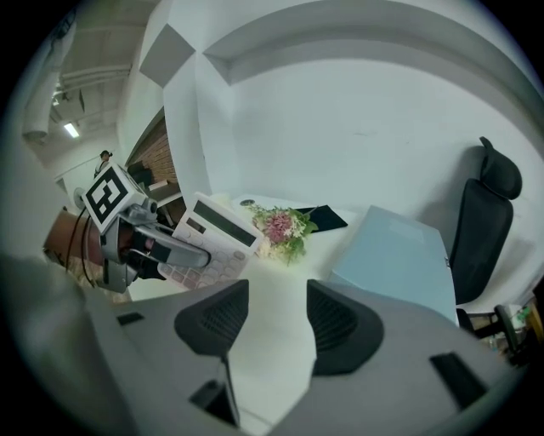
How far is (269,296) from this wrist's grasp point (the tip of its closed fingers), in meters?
0.15

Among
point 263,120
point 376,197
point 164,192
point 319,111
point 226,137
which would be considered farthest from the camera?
point 164,192

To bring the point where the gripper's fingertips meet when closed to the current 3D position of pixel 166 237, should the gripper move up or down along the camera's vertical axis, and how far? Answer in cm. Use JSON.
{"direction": "up", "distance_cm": 2.7}

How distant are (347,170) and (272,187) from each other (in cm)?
35.4

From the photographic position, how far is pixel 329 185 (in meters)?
0.50

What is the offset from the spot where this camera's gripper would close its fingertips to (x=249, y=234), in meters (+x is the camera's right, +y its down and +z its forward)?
(-0.028, -0.027, 0.065)

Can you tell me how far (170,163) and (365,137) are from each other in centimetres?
168.7

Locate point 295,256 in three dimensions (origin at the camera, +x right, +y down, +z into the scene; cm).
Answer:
(4.4, 8.9, 26.7)

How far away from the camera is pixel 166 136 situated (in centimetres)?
96.5

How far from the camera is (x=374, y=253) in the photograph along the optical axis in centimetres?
20.8

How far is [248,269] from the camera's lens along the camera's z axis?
0.27m

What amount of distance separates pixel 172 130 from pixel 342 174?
3.051 feet

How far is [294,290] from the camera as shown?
0.22 m

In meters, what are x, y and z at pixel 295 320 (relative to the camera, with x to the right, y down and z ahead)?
(0.033, 0.173, 0.175)

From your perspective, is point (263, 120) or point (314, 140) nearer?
point (314, 140)

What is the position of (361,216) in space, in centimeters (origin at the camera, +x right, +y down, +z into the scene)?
(32.3, 0.5, 42.7)

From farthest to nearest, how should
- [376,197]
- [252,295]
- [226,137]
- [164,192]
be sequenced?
[164,192] > [226,137] > [376,197] > [252,295]

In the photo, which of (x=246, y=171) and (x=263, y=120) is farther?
(x=246, y=171)

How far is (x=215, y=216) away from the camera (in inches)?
6.09

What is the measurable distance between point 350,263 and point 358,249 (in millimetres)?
45

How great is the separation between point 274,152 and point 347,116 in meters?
0.33

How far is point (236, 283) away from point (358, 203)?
21.36 inches

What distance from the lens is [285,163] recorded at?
1.808 feet

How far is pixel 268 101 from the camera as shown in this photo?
44.8 cm

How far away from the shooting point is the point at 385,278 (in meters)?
0.16

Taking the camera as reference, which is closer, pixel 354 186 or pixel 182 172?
pixel 354 186

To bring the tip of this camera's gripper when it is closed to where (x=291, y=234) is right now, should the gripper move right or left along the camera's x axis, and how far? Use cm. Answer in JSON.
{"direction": "right", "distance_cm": 4.0}
